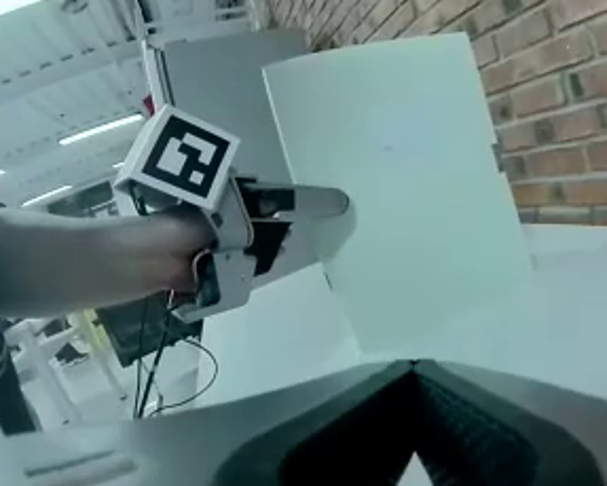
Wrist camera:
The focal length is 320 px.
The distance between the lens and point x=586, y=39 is 28 centimetres.
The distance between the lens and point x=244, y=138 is 104 centimetres.
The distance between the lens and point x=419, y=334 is 35 centimetres.
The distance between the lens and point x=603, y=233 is 33 centimetres.
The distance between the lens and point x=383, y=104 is 30 centimetres.
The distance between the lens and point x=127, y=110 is 411 centimetres.
